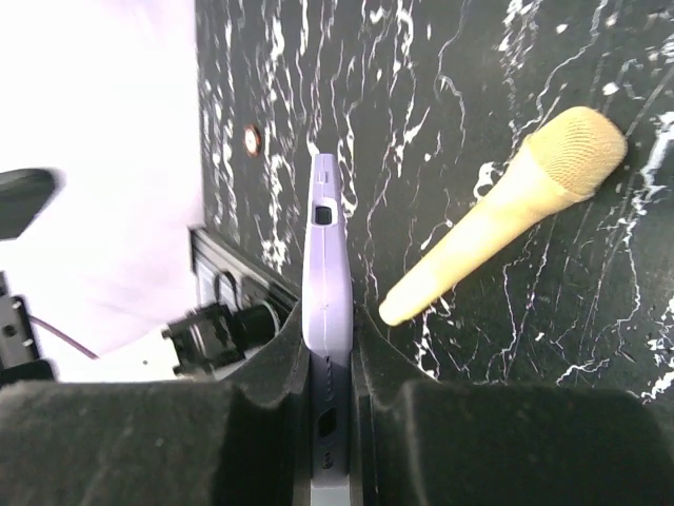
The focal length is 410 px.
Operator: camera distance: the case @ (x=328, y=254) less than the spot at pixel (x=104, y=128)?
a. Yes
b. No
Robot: a.
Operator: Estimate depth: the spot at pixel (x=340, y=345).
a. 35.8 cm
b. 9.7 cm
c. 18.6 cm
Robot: b.
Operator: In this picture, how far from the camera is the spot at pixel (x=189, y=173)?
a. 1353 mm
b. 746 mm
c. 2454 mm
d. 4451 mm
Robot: b.
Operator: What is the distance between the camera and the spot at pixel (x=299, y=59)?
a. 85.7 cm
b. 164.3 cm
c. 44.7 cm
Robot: c.
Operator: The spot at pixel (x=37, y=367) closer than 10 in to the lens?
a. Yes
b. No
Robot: a.
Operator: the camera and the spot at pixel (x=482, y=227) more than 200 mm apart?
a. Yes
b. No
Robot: a.
